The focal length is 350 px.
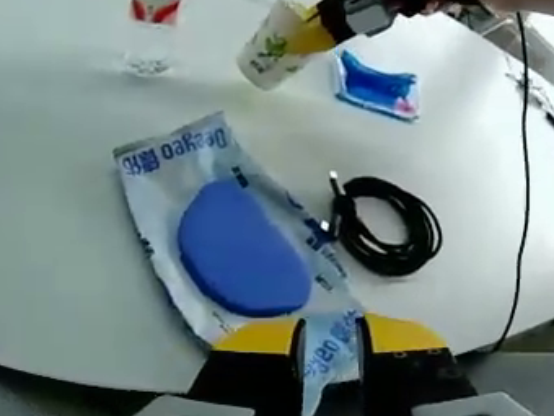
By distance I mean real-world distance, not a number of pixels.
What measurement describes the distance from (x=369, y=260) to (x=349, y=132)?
6.43 inches

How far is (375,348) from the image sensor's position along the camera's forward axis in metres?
0.088

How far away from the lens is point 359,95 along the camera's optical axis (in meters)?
0.419

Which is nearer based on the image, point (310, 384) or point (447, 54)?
point (310, 384)

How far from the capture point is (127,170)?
23.4 cm

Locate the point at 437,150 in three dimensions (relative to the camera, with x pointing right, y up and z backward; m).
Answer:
(0.214, 0.074, -0.423)

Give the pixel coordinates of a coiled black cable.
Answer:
(385, 227)

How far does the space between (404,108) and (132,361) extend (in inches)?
17.29

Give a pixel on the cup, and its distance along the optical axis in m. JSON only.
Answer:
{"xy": [274, 43], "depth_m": 0.287}

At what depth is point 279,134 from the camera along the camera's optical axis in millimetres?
333

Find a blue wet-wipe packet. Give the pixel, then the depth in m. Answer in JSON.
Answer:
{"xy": [240, 245], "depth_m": 0.236}

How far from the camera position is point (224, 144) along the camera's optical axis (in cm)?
27.8

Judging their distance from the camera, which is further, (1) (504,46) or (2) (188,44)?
(1) (504,46)

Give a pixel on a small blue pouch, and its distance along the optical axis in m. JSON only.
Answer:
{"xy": [378, 85], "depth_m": 0.435}

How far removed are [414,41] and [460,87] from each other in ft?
0.539

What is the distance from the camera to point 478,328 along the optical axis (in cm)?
27.1

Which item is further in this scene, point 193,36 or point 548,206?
point 548,206

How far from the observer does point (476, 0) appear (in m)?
0.222

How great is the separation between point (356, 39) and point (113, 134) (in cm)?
46.6

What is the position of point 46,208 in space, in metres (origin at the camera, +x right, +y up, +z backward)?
(-0.166, -0.005, -0.208)

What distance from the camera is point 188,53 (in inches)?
14.20
